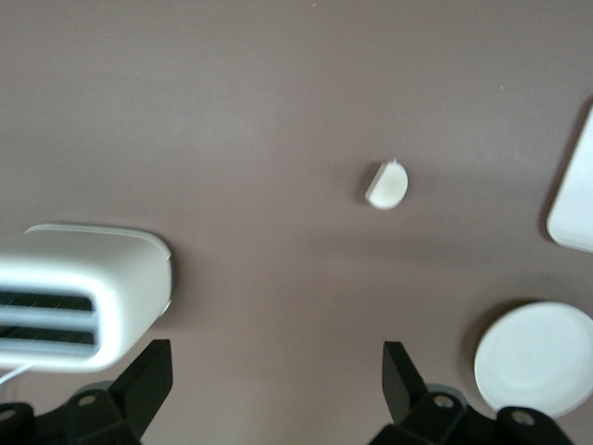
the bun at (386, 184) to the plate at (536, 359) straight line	0.385 metres
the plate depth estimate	0.569 metres
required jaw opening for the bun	0.049 metres
